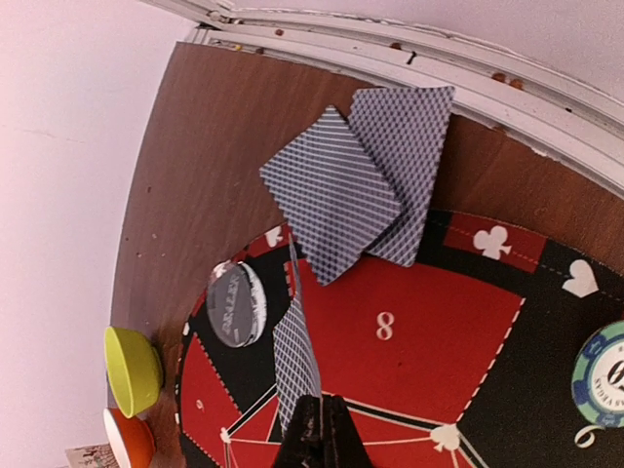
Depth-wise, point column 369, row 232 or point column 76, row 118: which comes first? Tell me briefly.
Point column 369, row 232 is closest.
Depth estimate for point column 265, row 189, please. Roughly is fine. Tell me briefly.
Around 22 cm.
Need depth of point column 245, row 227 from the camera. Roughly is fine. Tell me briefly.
Depth: 23 cm.
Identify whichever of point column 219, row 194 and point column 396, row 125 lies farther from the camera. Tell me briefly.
Point column 219, row 194 is the farther one.
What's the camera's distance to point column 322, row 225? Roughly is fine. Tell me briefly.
Maybe 17 cm.
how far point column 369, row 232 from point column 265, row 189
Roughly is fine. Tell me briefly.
Around 9 cm.
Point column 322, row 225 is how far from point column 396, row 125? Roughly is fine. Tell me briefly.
Looks like 6 cm.
